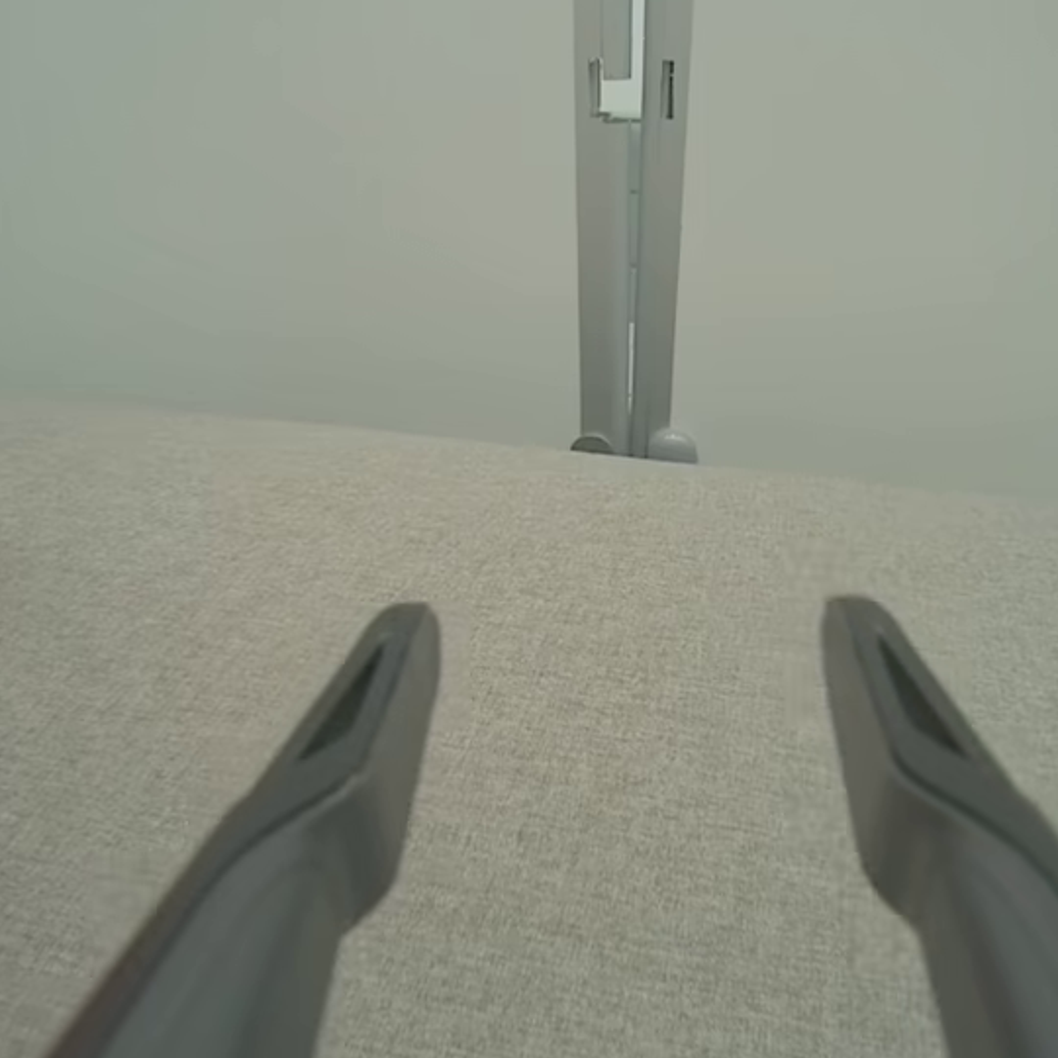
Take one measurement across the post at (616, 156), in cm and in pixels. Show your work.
Physical span ≈ 7.4 cm
Edge pixels: (577, 156), (684, 156)
Span in pixels = 684 − 577 = 107 px
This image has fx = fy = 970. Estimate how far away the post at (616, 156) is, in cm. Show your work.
Depth = focal length × physical span / span in pixels = 970 × 7.4 / 107 = 67.1 cm
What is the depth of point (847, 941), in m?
0.216
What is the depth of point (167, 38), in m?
0.690
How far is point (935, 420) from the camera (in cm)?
72.3
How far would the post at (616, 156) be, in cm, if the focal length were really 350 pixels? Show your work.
Depth = focal length × physical span / span in pixels = 350 × 7.4 / 107 = 24.2 cm
